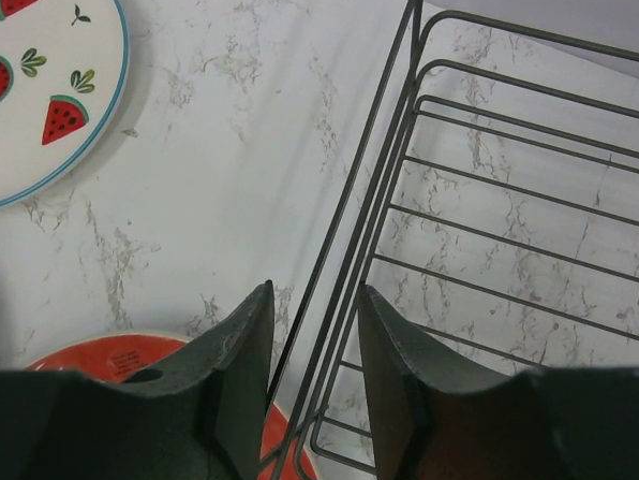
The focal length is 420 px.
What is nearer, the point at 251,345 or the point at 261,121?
the point at 251,345

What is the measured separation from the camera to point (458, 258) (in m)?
0.254

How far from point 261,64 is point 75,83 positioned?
12.7 cm

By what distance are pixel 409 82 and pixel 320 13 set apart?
8.3 cm

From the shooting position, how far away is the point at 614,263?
9.79 inches

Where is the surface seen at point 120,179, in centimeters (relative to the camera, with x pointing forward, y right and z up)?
(27.6, -13.1, 4.0)

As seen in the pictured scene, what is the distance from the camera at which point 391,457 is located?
0.076m

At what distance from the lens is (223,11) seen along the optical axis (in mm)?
297

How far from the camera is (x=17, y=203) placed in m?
0.277

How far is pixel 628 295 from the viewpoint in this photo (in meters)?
0.245

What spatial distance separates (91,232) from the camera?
0.885ft

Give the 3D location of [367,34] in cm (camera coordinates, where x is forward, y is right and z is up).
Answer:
(28.7, 3.3, 14.2)

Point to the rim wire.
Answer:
(341, 211)

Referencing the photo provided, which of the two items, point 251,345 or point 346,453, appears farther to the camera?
point 346,453

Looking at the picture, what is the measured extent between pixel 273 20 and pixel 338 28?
4.6 centimetres

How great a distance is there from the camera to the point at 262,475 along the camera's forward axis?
0.218 metres

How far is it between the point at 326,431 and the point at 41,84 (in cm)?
29.4

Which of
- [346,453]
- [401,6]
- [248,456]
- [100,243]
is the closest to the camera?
[248,456]
